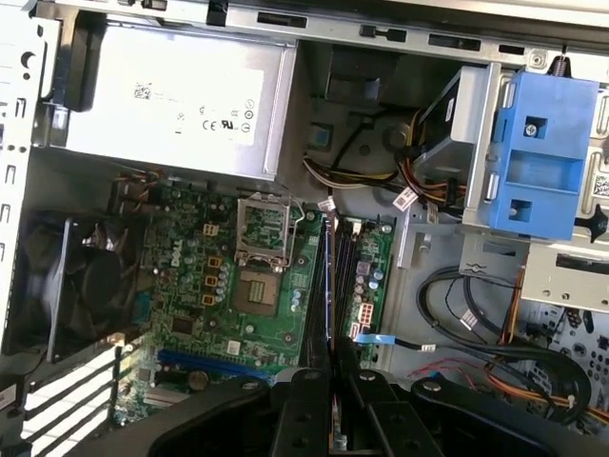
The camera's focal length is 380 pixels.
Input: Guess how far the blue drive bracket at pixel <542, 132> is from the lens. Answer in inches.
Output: About 7.6 inches.
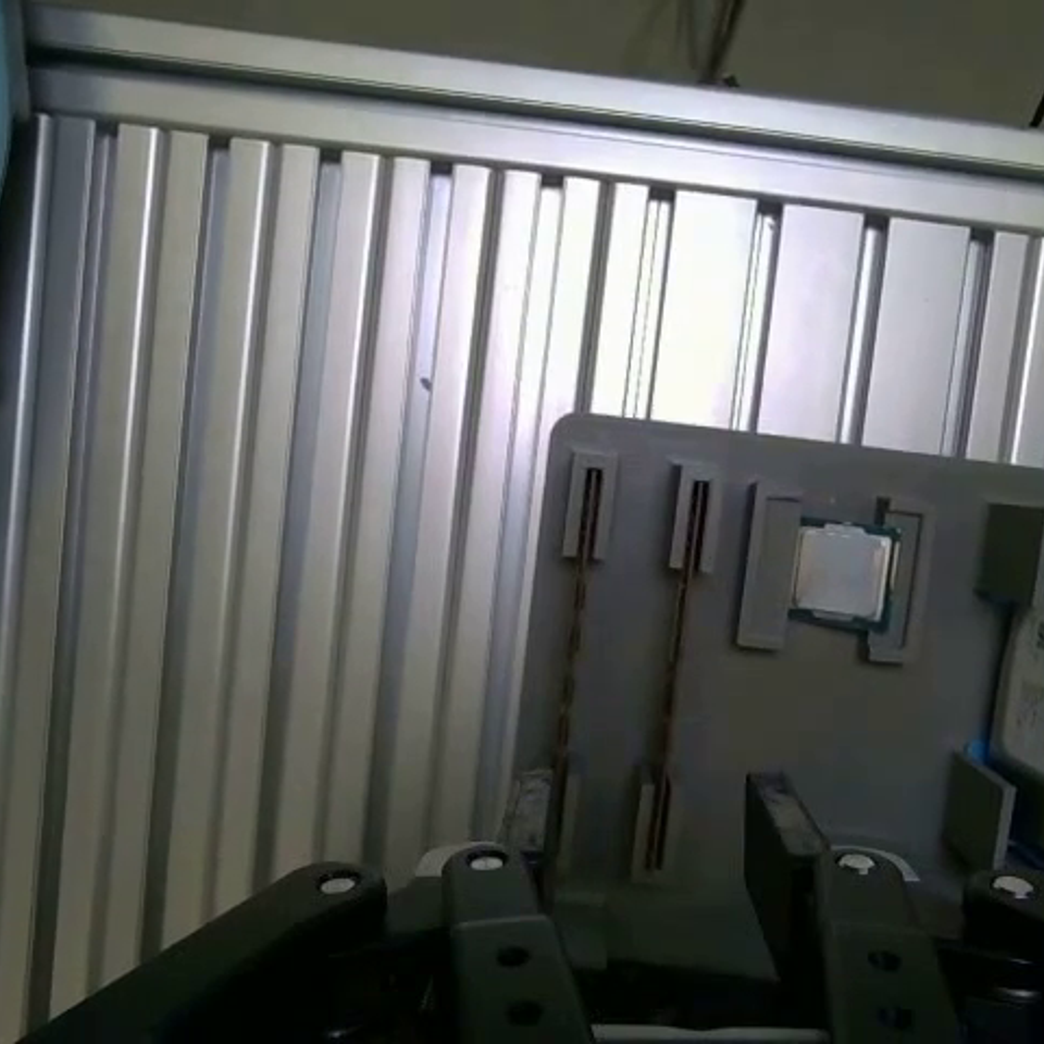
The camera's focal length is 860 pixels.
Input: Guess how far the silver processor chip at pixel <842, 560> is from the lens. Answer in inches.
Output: About 11.7 inches.
